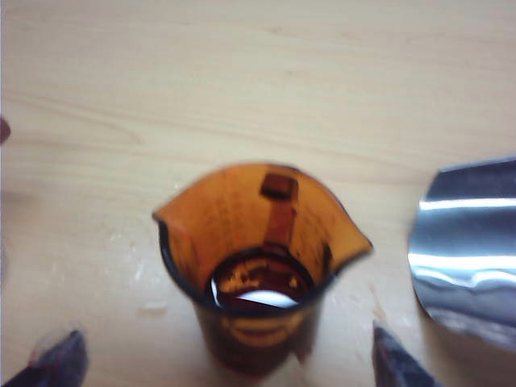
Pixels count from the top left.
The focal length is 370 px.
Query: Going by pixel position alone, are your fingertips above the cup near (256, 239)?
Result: No
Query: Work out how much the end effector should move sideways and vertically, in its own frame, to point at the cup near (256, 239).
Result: Right by 0.5 cm, then down by 2.2 cm
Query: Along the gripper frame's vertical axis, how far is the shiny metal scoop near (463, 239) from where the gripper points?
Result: Down by 2.7 cm
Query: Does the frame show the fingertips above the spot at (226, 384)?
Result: Yes
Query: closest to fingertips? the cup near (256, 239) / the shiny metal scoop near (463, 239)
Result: The cup
